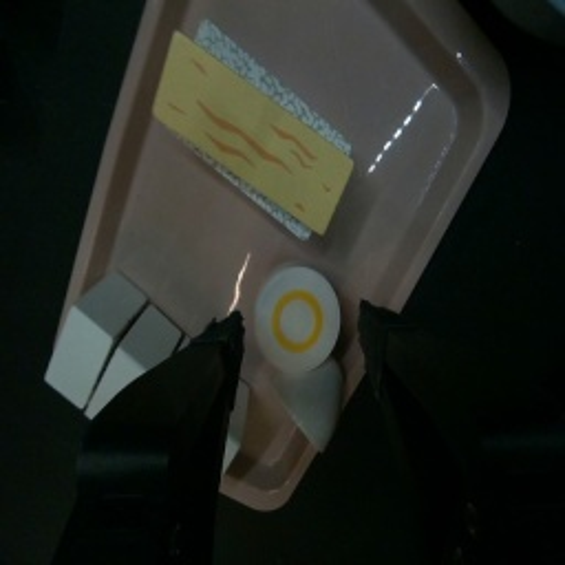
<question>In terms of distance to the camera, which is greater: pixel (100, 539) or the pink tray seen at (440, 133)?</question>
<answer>The pink tray seen at (440, 133)</answer>
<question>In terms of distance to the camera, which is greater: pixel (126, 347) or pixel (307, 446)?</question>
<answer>Pixel (307, 446)</answer>
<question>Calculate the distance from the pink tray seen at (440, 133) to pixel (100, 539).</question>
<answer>17.1 centimetres</answer>
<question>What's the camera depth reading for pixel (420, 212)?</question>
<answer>16.9 centimetres</answer>
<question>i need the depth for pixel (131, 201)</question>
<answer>17.8 centimetres</answer>
